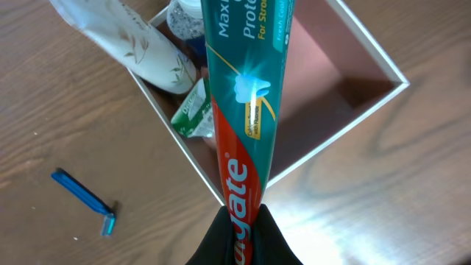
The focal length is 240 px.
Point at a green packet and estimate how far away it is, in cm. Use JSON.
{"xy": [192, 121], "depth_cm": 22.1}
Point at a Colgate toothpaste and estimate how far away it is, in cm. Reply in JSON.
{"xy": [247, 24], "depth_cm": 5.4}
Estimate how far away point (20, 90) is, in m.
0.336
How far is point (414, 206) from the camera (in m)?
0.278
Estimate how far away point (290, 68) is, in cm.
29.8
